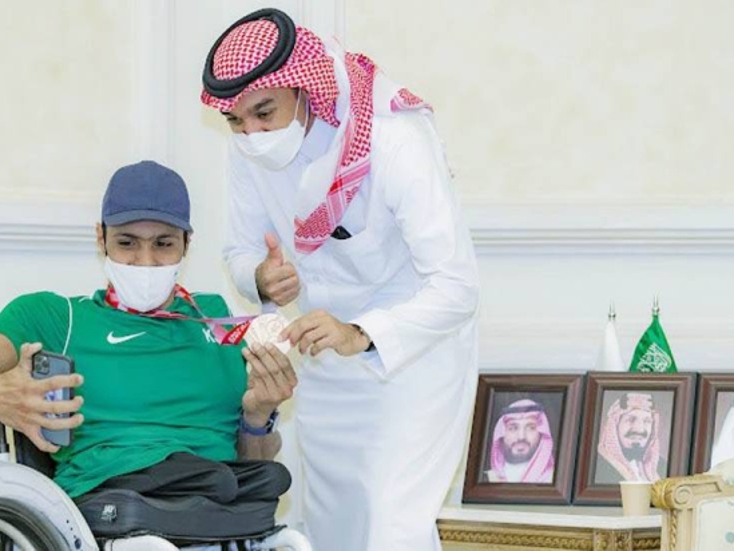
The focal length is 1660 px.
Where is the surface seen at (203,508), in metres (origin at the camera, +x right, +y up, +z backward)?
(-0.28, -0.40, -2.84)

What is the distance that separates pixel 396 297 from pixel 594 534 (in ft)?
2.14

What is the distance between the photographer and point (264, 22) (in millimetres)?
3213

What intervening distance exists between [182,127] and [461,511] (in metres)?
1.24

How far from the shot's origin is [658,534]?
136 inches

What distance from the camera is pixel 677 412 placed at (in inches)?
151

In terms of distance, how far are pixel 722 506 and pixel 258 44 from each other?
49.3 inches

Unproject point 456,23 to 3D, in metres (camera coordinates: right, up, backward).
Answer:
(0.23, 0.64, -4.21)

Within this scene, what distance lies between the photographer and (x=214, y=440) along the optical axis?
3.13 meters

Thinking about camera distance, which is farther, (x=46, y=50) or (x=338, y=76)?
(x=46, y=50)

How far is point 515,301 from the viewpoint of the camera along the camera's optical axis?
4.21 metres

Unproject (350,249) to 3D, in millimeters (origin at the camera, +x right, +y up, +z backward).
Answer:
(-32, 52, -3332)

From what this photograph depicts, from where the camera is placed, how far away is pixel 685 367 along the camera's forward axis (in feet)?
13.7

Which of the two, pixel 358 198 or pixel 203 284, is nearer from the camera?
pixel 358 198

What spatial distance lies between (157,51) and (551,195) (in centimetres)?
105

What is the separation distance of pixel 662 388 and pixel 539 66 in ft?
2.96

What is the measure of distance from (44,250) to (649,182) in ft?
4.98

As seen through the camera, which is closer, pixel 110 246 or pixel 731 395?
pixel 110 246

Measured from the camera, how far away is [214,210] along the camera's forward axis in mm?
4226

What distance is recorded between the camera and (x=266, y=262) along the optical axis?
10.6 ft

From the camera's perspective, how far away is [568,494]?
380cm
